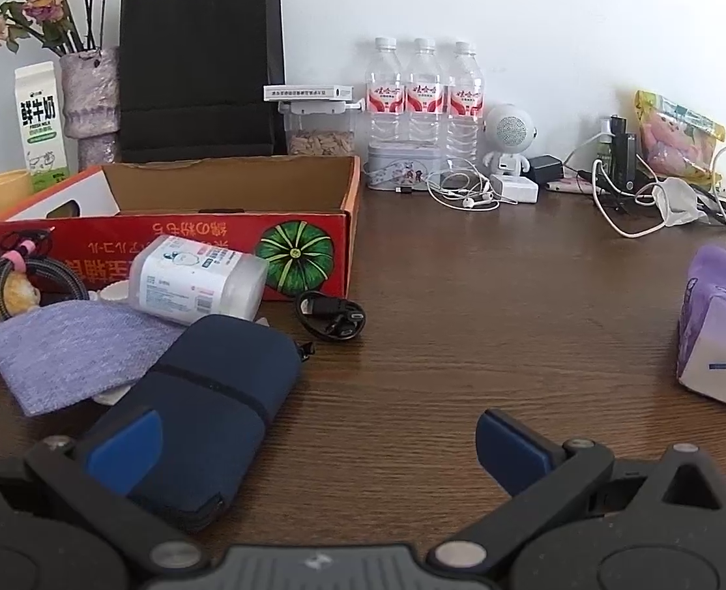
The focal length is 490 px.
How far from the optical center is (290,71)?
73.3cm

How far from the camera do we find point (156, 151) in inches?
27.08

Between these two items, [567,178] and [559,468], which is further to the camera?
[567,178]

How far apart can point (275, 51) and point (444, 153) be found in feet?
0.99

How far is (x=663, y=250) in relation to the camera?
50.8cm

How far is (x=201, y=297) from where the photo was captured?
0.945ft

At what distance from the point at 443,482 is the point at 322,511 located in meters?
0.06

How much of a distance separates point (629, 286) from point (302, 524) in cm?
37.1

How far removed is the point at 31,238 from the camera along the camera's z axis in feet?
0.99

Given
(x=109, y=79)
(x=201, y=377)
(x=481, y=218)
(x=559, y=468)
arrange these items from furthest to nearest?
(x=109, y=79) → (x=481, y=218) → (x=201, y=377) → (x=559, y=468)

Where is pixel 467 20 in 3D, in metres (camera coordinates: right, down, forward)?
(0.177, -0.441, 0.682)

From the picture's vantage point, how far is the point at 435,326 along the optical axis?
341 mm

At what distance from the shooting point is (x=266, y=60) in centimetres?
61.8

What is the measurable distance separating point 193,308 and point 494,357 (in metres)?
0.20

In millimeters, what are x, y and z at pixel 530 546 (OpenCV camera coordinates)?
(23, 34, 57)

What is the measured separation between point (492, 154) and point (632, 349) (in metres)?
0.50

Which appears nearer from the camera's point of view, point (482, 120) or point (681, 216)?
point (681, 216)

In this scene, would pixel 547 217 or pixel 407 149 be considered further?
pixel 407 149

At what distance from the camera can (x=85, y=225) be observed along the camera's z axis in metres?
0.33

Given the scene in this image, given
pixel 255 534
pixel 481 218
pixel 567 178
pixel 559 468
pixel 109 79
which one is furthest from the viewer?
pixel 567 178

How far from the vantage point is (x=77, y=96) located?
2.075ft

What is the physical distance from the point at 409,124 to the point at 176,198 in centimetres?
37.2

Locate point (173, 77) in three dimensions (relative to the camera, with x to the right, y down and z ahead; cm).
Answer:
(-28.1, -33.1, 63.9)
